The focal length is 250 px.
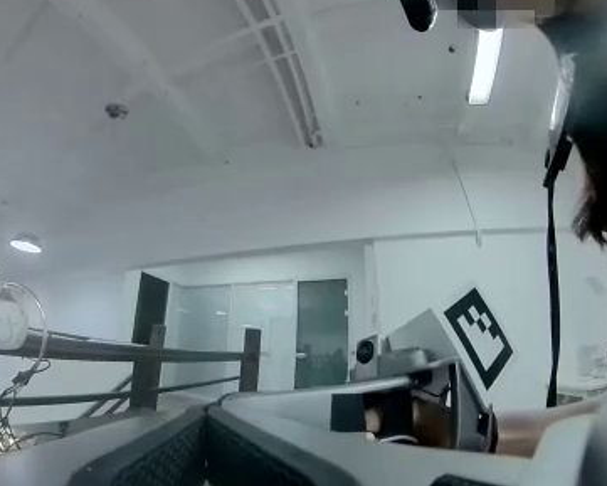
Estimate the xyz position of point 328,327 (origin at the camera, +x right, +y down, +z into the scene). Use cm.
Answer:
(43.2, 128.0, 394.5)

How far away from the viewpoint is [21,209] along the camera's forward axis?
271.0cm

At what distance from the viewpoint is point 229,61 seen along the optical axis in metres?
2.17

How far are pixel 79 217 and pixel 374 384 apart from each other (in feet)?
17.56

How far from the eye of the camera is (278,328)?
411.0 cm

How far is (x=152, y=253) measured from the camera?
3041 mm

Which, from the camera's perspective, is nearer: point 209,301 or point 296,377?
point 296,377

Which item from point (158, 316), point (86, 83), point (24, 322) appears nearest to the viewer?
point (24, 322)

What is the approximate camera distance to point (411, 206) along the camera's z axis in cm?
269.5

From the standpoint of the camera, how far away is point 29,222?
296.6 cm

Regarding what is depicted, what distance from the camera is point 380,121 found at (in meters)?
2.96

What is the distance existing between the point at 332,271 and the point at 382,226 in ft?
5.79

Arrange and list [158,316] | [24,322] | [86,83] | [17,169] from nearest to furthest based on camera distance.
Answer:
[24,322] → [86,83] → [17,169] → [158,316]

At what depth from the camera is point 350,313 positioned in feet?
13.02

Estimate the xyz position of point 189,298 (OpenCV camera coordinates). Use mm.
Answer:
(-2217, 1087, 4578)

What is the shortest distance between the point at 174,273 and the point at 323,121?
3889 mm

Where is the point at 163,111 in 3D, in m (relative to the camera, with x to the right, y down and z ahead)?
(-1.422, -1.541, 2.435)

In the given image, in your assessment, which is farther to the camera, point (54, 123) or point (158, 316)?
point (158, 316)

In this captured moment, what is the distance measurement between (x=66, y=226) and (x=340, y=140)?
16.253ft

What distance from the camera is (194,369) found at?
379.7 centimetres

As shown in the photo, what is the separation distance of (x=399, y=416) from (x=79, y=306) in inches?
210.60

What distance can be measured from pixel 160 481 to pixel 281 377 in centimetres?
425.8

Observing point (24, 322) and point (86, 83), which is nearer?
point (24, 322)
